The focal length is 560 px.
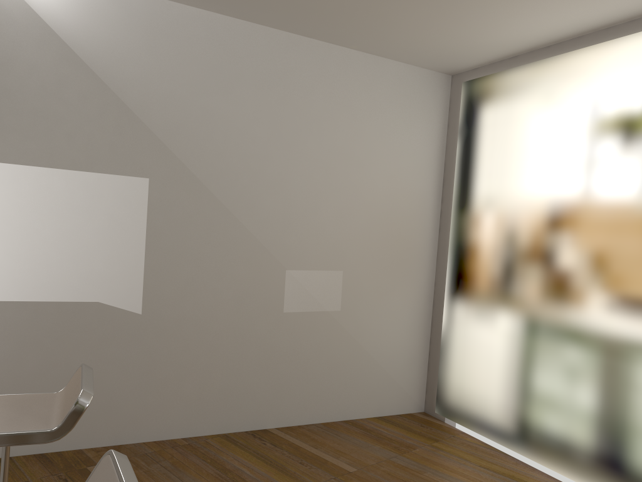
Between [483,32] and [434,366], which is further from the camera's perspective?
[434,366]

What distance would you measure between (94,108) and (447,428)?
3297 millimetres

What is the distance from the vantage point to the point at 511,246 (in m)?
3.84

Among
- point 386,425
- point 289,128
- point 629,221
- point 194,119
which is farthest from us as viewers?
point 386,425

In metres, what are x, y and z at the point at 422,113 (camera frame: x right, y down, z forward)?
(0.81, -1.00, 4.40)

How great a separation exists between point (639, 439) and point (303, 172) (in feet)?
8.45

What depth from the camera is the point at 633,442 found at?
3011 mm

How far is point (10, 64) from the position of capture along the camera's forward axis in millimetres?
3044

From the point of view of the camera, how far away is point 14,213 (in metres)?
3.09

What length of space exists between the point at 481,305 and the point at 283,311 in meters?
1.44

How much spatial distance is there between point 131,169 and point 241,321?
4.00 feet

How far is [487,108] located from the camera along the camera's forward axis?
13.5 ft

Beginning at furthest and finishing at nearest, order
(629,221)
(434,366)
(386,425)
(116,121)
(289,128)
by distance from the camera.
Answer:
(434,366)
(386,425)
(289,128)
(116,121)
(629,221)

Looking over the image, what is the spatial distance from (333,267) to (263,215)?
671mm

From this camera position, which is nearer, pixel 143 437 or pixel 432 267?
pixel 143 437

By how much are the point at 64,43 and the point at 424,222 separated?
2.80 meters

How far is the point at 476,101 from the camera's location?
4.23 m

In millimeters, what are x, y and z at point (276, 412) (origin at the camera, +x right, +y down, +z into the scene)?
(-312, 1211, 3927)

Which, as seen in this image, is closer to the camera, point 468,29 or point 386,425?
point 468,29

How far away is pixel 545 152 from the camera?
364 centimetres

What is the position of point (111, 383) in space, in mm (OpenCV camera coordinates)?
(-1276, 868, 3384)

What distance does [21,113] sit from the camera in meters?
3.08

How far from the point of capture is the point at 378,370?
4323 millimetres
